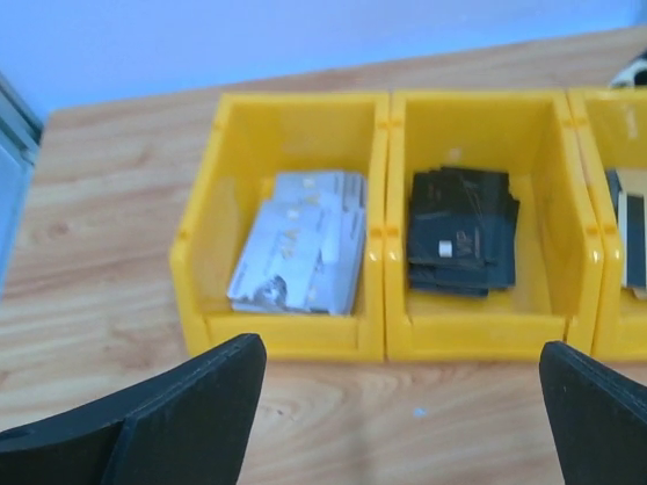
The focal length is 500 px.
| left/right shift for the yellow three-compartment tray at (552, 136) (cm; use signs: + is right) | 10.3 |
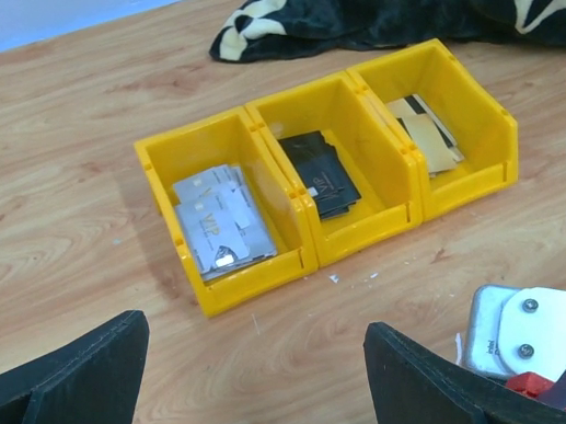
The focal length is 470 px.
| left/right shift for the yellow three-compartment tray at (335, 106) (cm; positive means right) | 9.0 |
